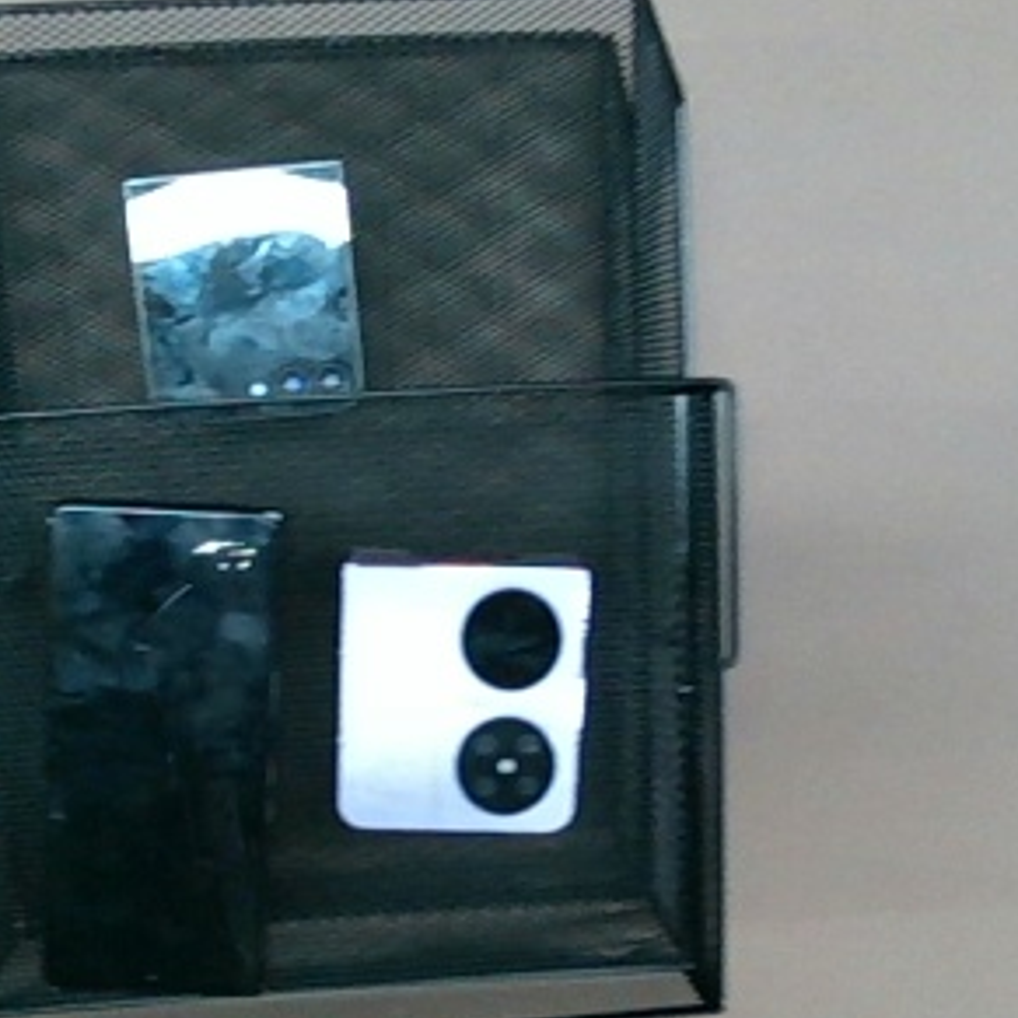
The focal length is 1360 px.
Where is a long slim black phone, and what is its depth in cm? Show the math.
Location: (159, 624)
Edge pixels: (156, 988), (164, 509)
Apparent span = √((164 − 156)² + (988 − 509)²) = 479 px
Actual span ≈ 15.8 cm
Distance = focal length × actual span / apparent span = 1360 × 15.8 / 479 = 44.9 cm
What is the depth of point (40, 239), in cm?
52.3
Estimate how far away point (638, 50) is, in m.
0.456
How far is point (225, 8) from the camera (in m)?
0.511
